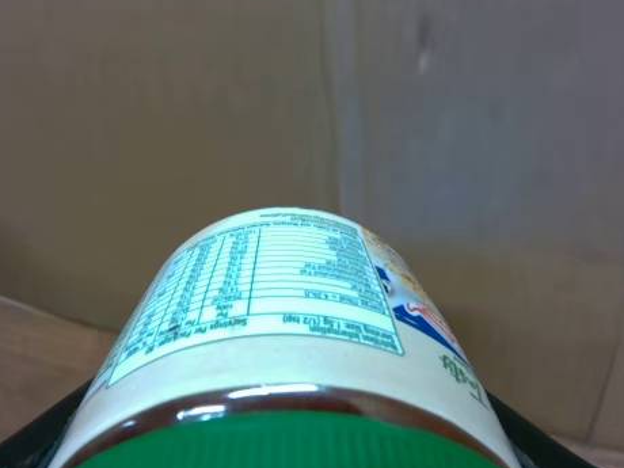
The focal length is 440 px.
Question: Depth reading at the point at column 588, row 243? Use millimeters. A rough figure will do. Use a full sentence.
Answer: Measured from the camera, the point at column 588, row 243 is 214 mm away.

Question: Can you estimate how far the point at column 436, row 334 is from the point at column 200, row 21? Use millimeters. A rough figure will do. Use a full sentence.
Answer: The 3D distance between the point at column 200, row 21 and the point at column 436, row 334 comes to 210 mm.

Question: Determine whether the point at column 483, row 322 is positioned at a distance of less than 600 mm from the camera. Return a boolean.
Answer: True

